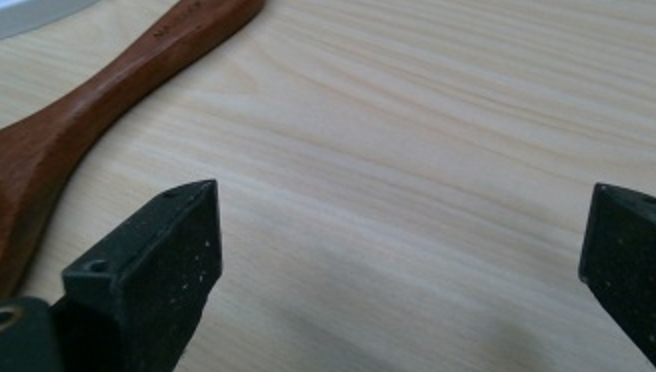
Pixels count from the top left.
* **the spoon located at x=63, y=129 depth from viewpoint:** 0.144 m
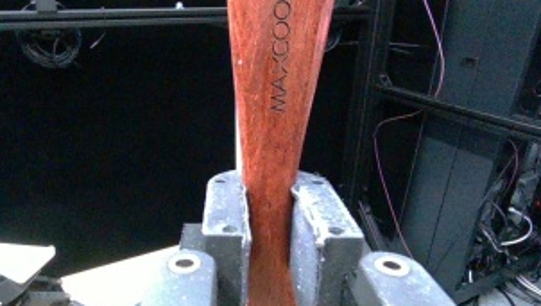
* **the surface at x=443, y=303 depth from viewpoint:** 0.059 m
